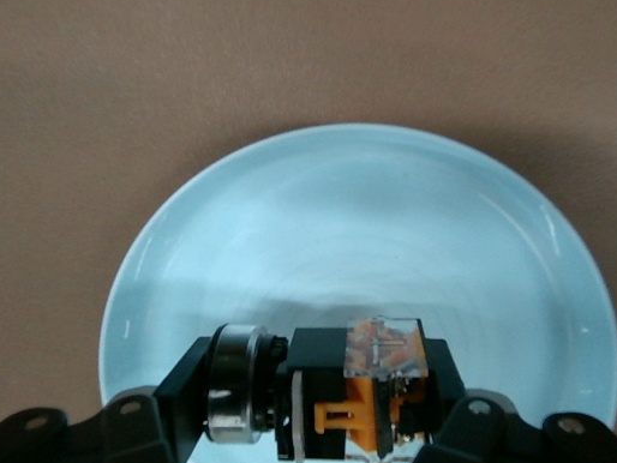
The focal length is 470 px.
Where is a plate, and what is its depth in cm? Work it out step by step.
Location: (325, 226)
Edge pixels: (126, 257), (603, 282)
Span in pixels = sqrt((603 - 126)^2 + (282 - 257)^2) = 478 px
True span: about 16.6 cm
Distance from the camera = focal length * true span / span in pixels = 470 * 16.6 / 478 = 16.3 cm
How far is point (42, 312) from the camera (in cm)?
18.7
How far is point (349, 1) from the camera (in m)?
0.17
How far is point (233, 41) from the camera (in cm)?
16.9
